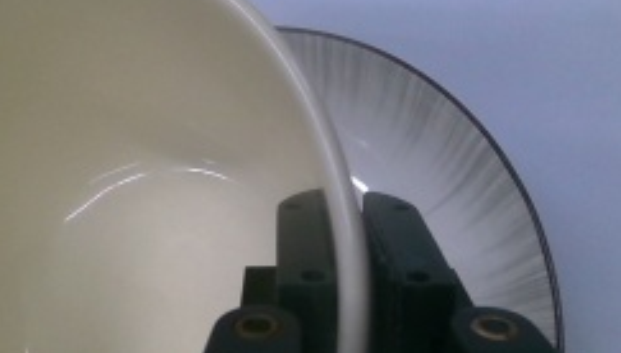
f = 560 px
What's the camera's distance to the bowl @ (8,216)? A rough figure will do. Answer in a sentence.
It's about 0.16 m away.
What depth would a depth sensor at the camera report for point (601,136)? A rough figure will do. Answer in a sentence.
I'd say 0.17 m.
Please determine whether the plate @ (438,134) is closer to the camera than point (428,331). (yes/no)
no
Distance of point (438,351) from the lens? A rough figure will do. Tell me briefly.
Close to 0.07 m.
